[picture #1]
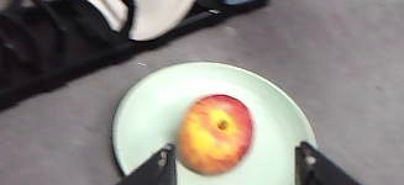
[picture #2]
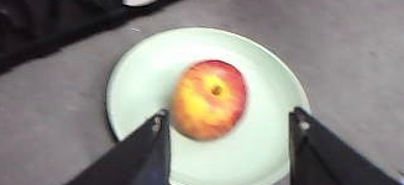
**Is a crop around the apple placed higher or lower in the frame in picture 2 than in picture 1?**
Higher.

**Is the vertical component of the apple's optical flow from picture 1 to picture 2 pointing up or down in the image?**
Up.

